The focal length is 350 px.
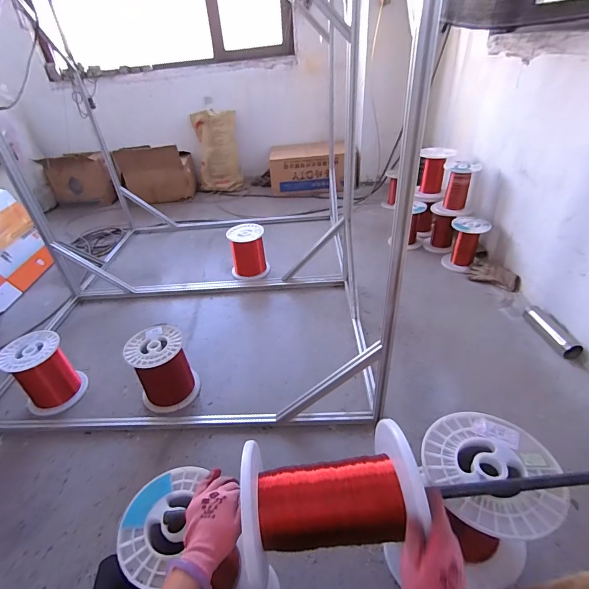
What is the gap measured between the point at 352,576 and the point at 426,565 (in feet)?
1.748

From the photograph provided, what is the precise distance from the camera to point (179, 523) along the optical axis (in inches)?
20.48

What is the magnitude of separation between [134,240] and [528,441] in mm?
2314

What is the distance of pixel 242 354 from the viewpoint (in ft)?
4.616

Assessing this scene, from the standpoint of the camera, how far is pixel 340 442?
107.3cm

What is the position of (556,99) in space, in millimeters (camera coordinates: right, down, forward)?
(940, -698, 1356)

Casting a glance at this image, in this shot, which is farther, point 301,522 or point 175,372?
point 175,372

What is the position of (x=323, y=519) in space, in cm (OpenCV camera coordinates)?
(3.9, 31.3, 47.6)

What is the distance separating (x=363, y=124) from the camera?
8.225 feet

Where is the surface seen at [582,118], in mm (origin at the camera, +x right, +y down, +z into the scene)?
(963, -587, 1264)

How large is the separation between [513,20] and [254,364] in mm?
1765

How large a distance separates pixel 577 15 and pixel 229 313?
5.441 ft

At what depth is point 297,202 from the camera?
2684mm

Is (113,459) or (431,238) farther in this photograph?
(431,238)

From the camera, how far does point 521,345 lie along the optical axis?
1283mm

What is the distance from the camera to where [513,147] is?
1600 millimetres

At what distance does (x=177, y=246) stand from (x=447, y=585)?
2107 mm

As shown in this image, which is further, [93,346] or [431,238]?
[431,238]

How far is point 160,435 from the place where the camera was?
109.7 cm

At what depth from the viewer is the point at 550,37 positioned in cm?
136.1

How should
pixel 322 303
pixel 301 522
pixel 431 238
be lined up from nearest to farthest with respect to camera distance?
pixel 301 522 < pixel 322 303 < pixel 431 238

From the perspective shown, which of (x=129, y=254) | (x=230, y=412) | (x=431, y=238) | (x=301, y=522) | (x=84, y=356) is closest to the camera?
(x=301, y=522)

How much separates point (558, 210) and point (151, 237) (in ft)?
6.955
